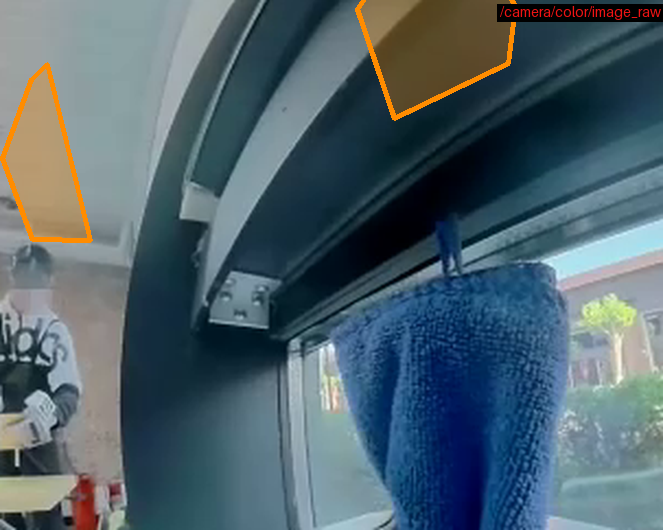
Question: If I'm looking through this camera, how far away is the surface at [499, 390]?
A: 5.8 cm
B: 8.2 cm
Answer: A

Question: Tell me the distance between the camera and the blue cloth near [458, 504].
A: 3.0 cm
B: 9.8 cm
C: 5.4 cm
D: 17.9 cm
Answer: C

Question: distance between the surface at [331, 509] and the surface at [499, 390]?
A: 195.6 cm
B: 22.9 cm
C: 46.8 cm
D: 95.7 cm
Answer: B

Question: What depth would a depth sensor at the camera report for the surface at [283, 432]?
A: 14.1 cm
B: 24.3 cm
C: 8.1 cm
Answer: B

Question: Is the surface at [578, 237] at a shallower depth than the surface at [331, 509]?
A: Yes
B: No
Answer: A

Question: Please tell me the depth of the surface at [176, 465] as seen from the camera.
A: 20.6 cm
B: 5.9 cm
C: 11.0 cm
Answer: A

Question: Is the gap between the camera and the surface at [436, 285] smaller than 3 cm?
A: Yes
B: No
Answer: B

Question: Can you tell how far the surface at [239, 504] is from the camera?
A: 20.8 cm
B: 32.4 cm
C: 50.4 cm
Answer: A

